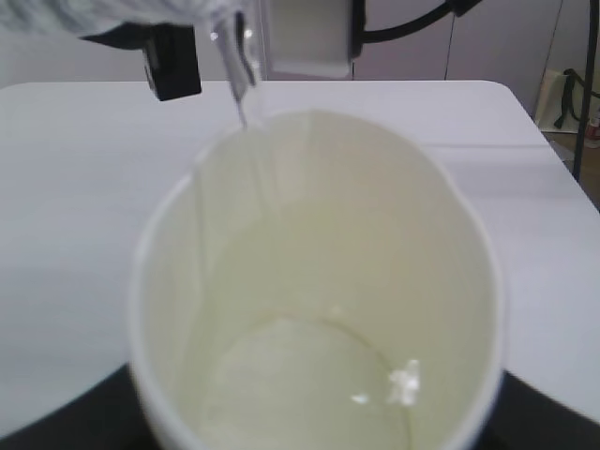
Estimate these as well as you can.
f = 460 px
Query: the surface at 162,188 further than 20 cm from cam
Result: yes
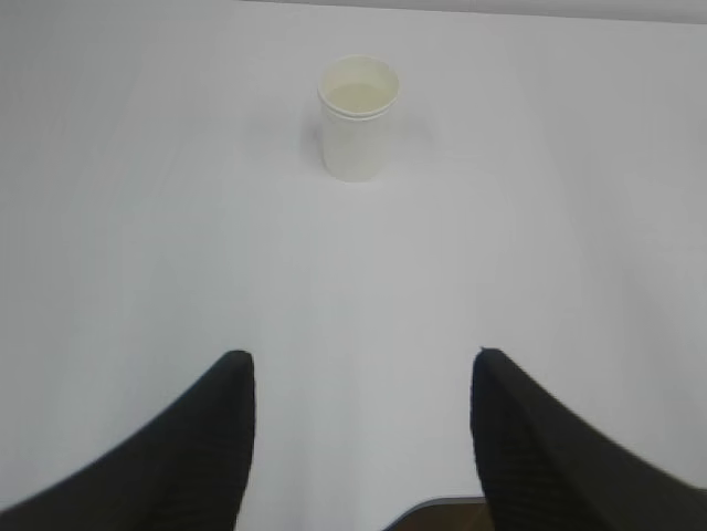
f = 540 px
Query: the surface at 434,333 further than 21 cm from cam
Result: yes
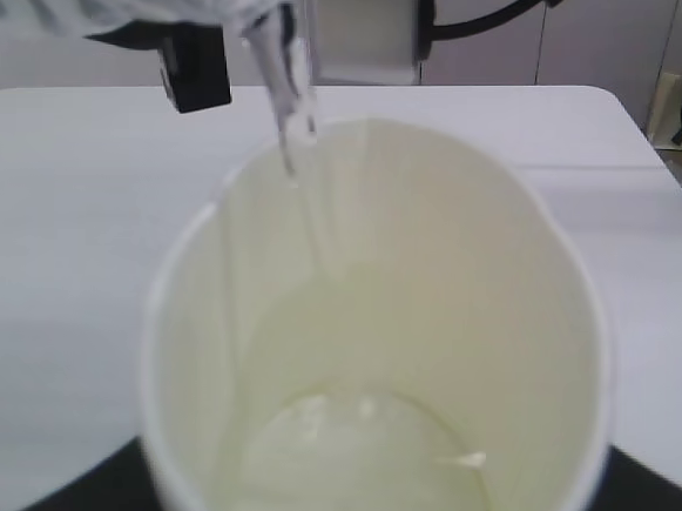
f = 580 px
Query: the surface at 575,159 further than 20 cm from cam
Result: yes
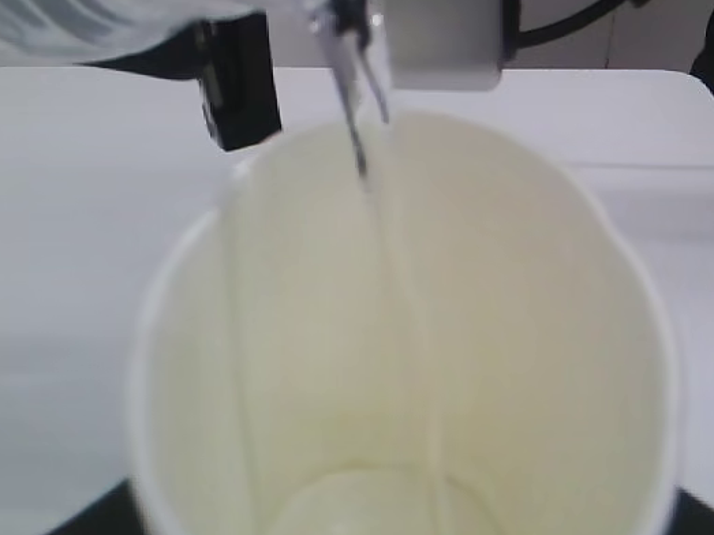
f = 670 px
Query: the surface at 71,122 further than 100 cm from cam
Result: no
